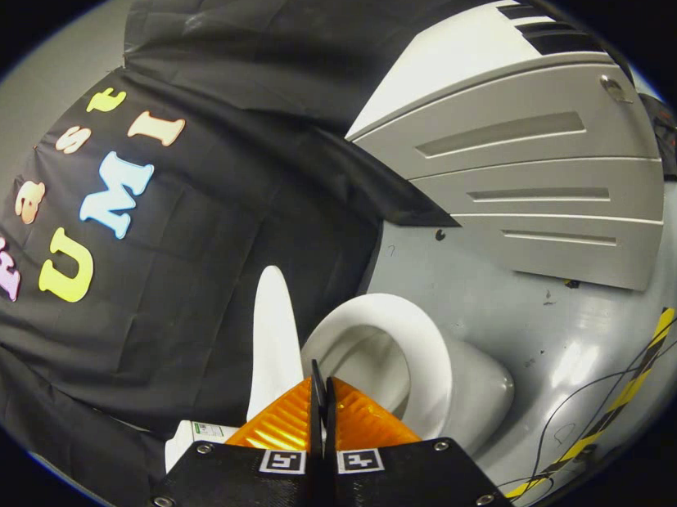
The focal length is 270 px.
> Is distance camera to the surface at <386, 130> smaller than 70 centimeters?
Yes
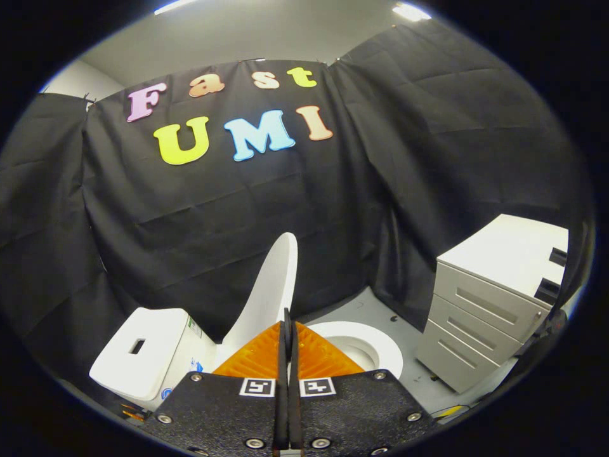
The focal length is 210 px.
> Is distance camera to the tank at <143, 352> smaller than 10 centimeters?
No
